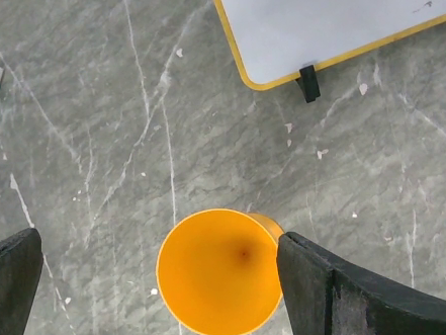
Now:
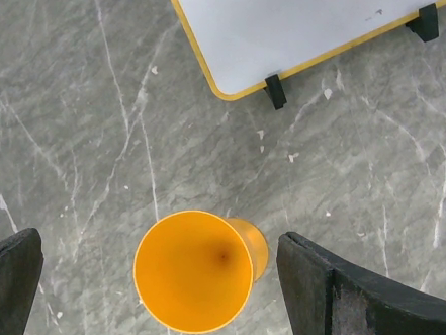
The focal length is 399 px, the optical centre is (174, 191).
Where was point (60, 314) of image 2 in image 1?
[68, 299]
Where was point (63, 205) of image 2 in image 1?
[76, 189]
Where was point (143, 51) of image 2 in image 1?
[168, 31]
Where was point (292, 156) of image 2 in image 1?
[321, 152]
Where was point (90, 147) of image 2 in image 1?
[107, 130]
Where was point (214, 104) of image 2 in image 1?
[241, 93]
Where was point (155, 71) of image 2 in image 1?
[180, 54]
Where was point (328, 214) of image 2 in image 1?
[354, 215]
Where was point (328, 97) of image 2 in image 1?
[363, 93]
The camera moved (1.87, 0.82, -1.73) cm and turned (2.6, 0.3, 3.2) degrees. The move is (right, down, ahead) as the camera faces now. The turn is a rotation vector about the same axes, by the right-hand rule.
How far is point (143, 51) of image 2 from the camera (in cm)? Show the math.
Match in image 1: (168, 31)
Lens distortion: small
With the camera's turn undone = (168, 31) rotated by (-2.6, -0.3, -3.2) degrees = (158, 52)
Shift in x = 158 − 143 = 15 px
Pixels from centre = 158 − 174 = -16 px
Depth = (focal length × move right − pixels from centre × move ahead) ÷ shift = (399 × 1.87 − (-16) × (-1.73)) ÷ 15 = (746.13 − 27.68) ÷ 15 = 718.45 ÷ 15 = 47.9 cm
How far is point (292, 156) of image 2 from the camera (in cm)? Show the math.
Match in image 1: (321, 152)
Lens distortion: small
With the camera's turn undone = (321, 152) rotated by (-2.6, -0.3, -3.2) degrees = (316, 162)
Shift in x = 316 − 292 = 24 px
Pixels from centre = 316 − 174 = 142 px
Depth = (focal length × move right − pixels from centre × move ahead) ÷ shift = (399 × 1.87 − 142 × (-1.73)) ÷ 24 = (746.13 − (-245.66)) ÷ 24 = 991.79 ÷ 24 = 41.3 cm
